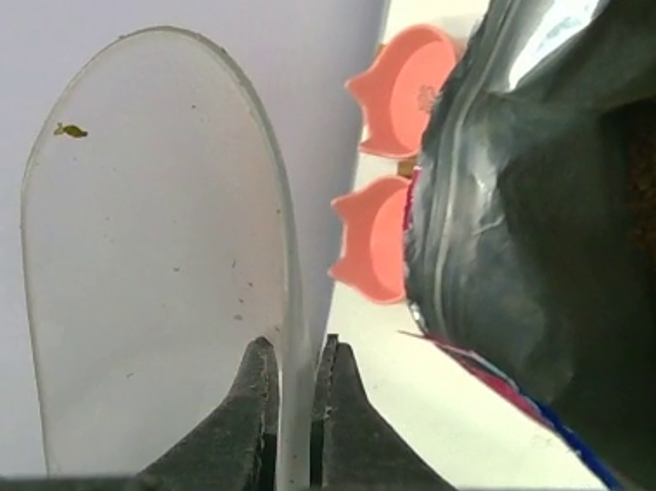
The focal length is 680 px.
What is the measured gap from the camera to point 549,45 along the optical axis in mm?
255

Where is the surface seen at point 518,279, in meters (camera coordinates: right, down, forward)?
(0.078, 0.014, 0.275)

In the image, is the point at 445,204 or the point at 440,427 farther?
the point at 440,427

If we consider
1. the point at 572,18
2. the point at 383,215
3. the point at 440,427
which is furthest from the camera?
the point at 383,215

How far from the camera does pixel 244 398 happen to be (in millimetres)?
108

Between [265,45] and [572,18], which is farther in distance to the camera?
[265,45]

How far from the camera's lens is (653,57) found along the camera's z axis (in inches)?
11.25

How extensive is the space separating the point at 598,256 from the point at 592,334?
4.8 centimetres

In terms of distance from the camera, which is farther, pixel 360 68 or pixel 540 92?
pixel 360 68

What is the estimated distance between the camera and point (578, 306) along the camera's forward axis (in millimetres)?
303

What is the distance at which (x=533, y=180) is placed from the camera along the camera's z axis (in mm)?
283

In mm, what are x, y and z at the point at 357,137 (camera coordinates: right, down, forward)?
(37, -133, 848)

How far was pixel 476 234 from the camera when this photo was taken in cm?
26.6

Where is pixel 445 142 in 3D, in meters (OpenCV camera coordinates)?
(0.045, -0.040, 0.263)

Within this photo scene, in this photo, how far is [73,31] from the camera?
2.100 ft

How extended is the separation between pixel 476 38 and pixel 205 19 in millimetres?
520

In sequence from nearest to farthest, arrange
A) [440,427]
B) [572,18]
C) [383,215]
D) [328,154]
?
[572,18], [440,427], [383,215], [328,154]

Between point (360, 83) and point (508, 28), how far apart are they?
1.491ft

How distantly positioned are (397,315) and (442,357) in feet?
0.25

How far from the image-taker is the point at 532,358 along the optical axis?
0.28m

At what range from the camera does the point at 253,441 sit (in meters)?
0.09

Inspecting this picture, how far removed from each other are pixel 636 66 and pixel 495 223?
94 millimetres

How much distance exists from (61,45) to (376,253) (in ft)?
1.20
